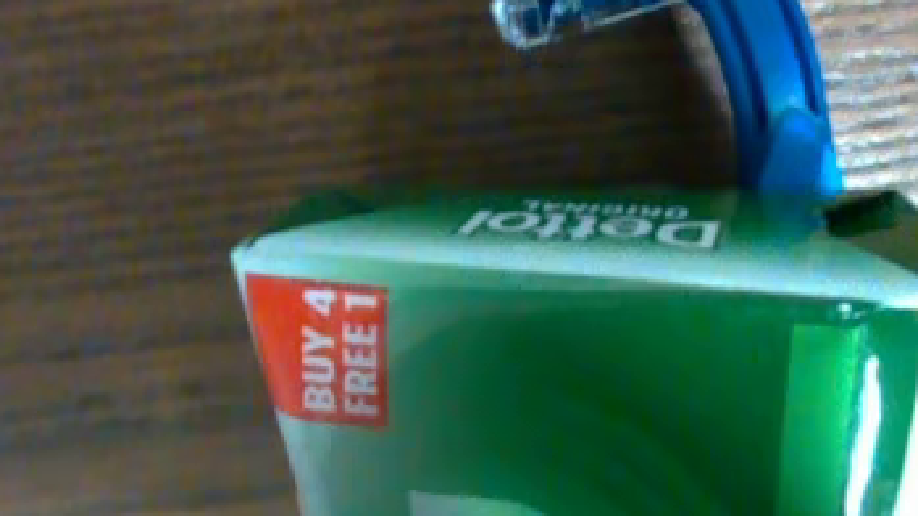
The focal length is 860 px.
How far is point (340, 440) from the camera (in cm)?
6.2
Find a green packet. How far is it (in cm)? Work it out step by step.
Location: (598, 377)
Edge pixels: (290, 455), (903, 455)
Size in pixels = 903 − 290 = 613 px
Actual size ≈ 4.4 cm
Depth = focal length × actual size ÷ size in pixels = 860 × 4.4 ÷ 613 = 6.2 cm
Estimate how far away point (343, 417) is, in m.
0.062
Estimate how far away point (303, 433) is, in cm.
6.3
